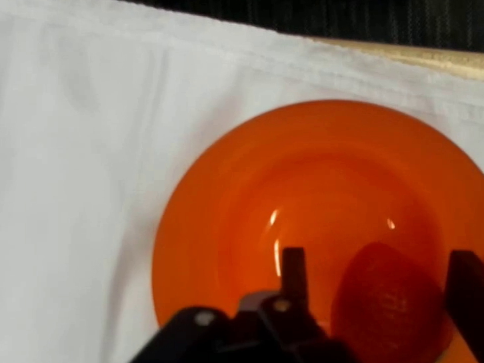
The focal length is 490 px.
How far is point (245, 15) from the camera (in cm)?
113.7
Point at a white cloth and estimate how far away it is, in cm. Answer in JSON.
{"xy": [20, 187], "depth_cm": 21.1}
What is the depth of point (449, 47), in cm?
115.4
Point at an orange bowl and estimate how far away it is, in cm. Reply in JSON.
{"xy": [333, 131], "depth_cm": 17.5}
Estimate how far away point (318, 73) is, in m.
0.20
